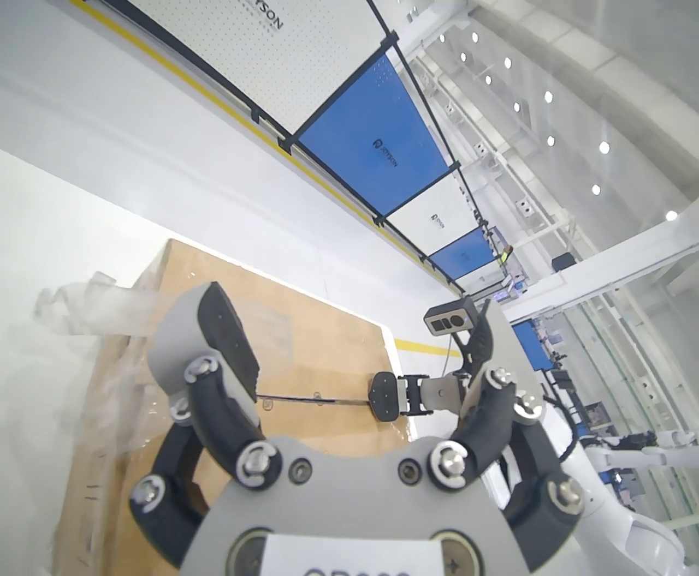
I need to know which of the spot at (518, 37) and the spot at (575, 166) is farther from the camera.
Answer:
The spot at (575, 166).
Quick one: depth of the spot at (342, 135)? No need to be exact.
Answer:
About 226 cm.
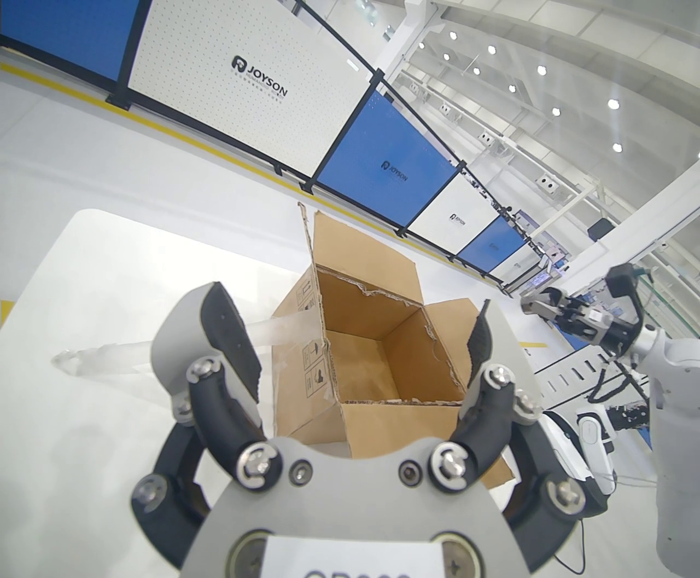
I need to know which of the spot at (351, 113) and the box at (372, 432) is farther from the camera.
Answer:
The spot at (351, 113).
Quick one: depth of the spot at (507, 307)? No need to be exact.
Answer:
About 456 cm.
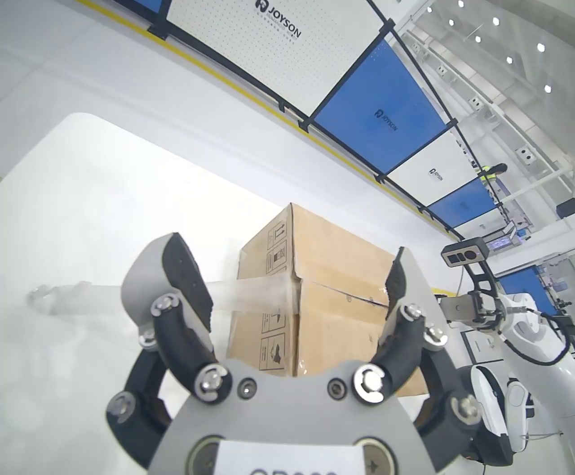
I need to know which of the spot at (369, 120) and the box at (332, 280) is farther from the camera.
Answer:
The spot at (369, 120).
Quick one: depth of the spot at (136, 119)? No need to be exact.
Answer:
About 114 cm.
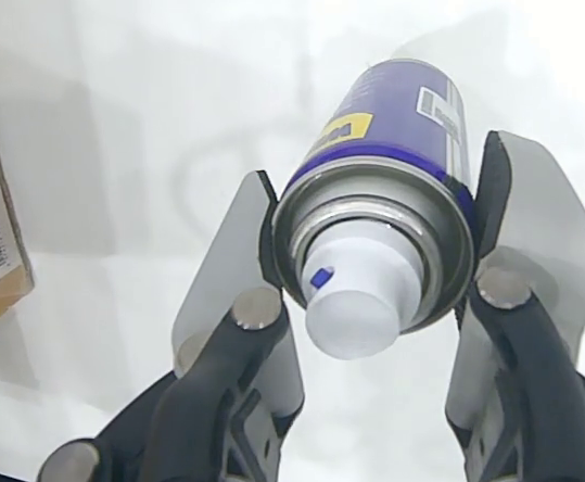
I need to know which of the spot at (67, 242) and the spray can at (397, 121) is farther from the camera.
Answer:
The spot at (67, 242).
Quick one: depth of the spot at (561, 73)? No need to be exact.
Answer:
About 17 cm.
